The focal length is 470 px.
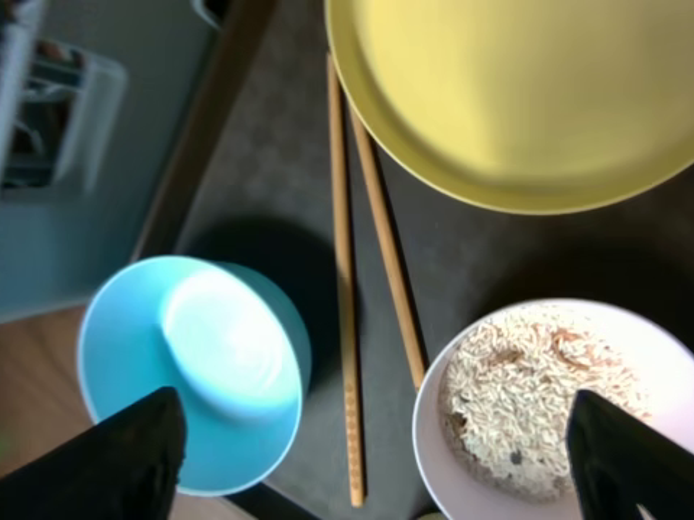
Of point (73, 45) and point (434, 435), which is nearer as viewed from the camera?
point (73, 45)

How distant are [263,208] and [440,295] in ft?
0.336

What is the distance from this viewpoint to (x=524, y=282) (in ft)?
0.729

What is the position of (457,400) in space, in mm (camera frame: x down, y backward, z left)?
(68, -225, -54)

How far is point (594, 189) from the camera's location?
200 millimetres

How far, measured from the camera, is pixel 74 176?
20.8cm

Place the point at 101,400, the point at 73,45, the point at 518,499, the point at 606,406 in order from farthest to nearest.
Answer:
1. the point at 101,400
2. the point at 518,499
3. the point at 73,45
4. the point at 606,406

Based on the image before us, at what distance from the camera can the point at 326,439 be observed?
26.3 cm

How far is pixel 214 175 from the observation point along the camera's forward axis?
0.255 meters

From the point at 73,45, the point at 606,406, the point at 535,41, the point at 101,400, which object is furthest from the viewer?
the point at 101,400

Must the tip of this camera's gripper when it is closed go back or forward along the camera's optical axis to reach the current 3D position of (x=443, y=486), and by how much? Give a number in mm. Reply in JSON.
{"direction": "forward", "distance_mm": 118}

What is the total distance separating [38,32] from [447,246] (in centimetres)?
18.1

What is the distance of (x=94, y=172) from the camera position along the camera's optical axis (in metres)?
0.212

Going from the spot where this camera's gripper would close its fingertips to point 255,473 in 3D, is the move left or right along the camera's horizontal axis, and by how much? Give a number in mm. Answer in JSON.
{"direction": "left", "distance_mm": 48}

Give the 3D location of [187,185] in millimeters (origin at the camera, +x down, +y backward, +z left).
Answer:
(-40, -258, 86)

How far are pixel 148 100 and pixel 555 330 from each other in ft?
0.719

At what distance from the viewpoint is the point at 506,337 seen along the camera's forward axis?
22.3 cm

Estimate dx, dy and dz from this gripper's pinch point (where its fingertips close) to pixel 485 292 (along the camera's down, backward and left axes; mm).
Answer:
(-18, -133, -63)

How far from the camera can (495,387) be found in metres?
0.219

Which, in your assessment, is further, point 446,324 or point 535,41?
point 446,324

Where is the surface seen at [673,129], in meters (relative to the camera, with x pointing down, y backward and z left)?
(-0.056, -0.191, -0.139)

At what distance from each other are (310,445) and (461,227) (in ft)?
0.487

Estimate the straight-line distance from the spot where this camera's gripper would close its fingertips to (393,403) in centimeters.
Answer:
16.1

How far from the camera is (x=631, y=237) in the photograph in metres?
0.207

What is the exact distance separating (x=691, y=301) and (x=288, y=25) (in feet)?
0.758

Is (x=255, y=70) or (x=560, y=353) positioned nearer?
(x=560, y=353)
